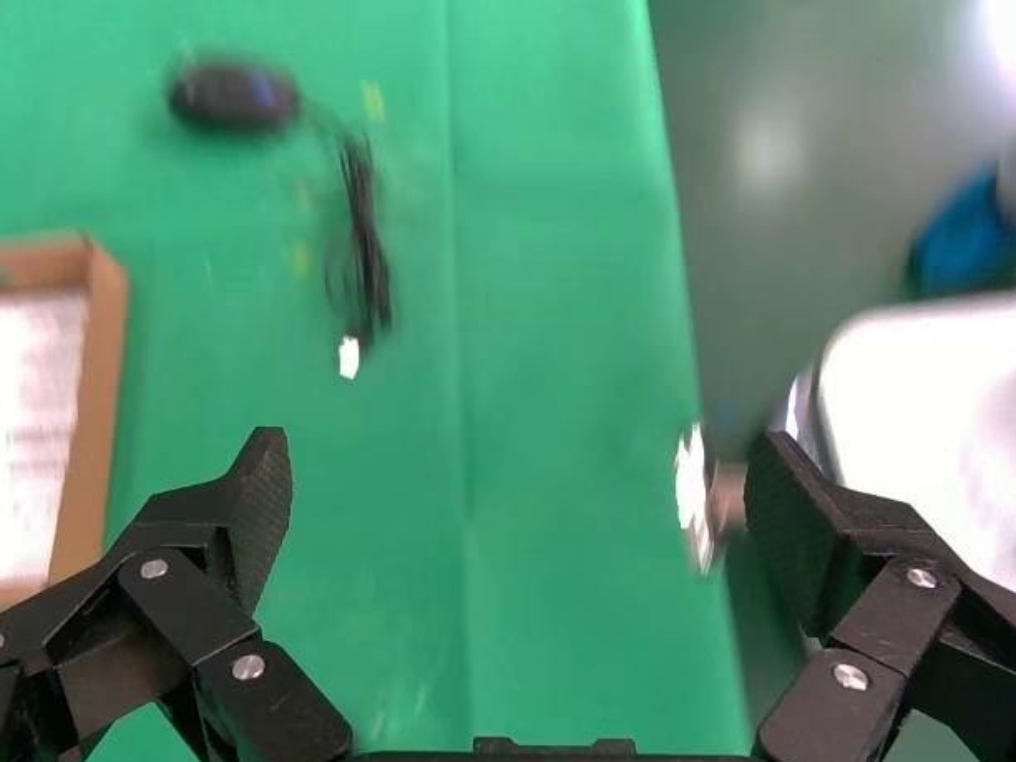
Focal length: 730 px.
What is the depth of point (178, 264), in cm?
52.4
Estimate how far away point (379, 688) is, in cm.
40.5
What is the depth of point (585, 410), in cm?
45.8
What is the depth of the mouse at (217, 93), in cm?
55.5
